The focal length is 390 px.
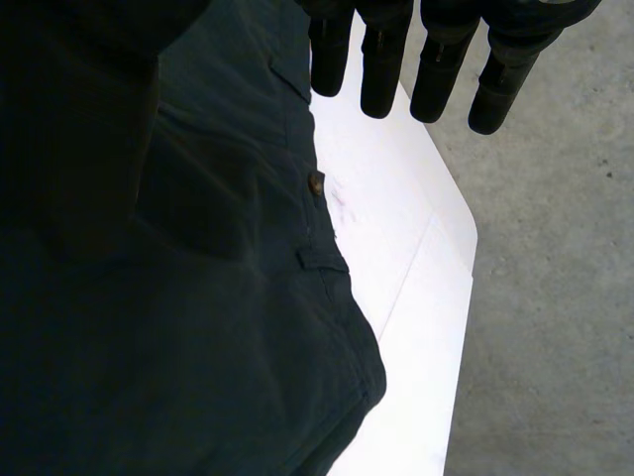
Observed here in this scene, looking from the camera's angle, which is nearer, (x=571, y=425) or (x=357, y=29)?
(x=357, y=29)

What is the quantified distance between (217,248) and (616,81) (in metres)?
0.635

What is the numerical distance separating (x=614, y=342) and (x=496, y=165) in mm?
406

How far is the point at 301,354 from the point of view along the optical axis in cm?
19.9

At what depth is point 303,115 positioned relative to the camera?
0.337 metres

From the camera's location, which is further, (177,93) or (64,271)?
(177,93)

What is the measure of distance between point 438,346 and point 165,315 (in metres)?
0.341

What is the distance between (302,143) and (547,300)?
2.101ft

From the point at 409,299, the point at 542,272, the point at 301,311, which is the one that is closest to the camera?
the point at 301,311

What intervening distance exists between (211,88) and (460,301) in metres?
0.397

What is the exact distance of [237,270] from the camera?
165mm

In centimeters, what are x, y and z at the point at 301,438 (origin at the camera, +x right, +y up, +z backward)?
(-0.5, -9.0, -17.1)

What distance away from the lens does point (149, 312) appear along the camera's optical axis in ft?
0.423

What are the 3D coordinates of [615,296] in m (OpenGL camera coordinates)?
(0.527, -0.107, -0.674)

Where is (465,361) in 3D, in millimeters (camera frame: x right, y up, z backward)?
(346, -289, -886)

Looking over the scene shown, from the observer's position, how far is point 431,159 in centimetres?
63.1

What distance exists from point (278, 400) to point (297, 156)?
0.616 feet

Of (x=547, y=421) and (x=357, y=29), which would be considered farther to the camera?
(x=547, y=421)

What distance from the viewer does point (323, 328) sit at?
0.748ft

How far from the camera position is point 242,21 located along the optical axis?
296mm

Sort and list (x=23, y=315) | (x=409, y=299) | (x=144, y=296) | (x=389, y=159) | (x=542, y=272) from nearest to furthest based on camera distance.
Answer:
1. (x=23, y=315)
2. (x=144, y=296)
3. (x=409, y=299)
4. (x=389, y=159)
5. (x=542, y=272)

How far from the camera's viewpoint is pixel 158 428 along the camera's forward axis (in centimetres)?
12.6

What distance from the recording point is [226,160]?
0.711 feet
